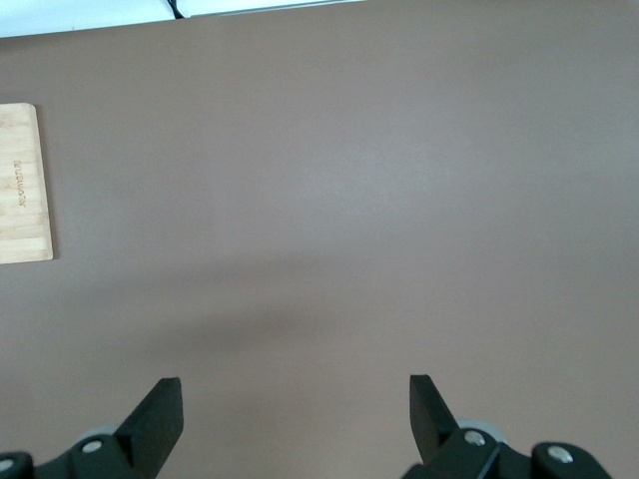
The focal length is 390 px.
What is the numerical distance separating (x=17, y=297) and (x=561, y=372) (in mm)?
878

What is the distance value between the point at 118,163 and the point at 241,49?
258 mm

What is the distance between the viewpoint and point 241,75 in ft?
1.928

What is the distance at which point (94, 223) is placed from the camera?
23.60 inches

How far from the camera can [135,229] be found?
601 millimetres

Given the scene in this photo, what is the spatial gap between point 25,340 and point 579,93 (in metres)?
0.953

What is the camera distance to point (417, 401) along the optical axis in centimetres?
13.7

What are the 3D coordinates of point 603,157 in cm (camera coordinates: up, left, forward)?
(13.1, -44.0, 59.8)

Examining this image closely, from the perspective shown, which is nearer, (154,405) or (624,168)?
(154,405)

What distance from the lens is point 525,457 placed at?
10.4cm

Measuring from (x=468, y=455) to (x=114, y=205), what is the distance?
0.627m

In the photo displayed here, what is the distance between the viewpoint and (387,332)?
61.4cm

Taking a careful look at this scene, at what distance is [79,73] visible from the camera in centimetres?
58.6

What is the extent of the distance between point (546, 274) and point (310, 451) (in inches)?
18.69

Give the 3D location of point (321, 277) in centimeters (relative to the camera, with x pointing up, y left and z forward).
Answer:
(-5.8, 0.0, 60.8)

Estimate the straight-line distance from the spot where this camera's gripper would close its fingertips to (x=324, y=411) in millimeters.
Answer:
506

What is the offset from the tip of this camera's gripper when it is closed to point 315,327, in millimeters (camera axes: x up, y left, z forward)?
(-78, 0, 449)

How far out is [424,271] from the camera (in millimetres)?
608

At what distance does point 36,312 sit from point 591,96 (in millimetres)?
934

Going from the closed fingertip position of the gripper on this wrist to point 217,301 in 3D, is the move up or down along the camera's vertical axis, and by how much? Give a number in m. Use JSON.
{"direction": "down", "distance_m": 0.036}

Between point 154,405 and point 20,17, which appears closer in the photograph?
point 154,405

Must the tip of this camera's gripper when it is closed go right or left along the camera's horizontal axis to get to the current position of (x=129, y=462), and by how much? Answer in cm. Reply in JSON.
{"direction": "left", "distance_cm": 3.4}

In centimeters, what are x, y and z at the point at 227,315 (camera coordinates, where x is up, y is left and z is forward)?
(-11.8, 15.0, 61.0)

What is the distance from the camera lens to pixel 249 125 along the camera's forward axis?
592 mm

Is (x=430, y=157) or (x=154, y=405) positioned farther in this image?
(x=430, y=157)
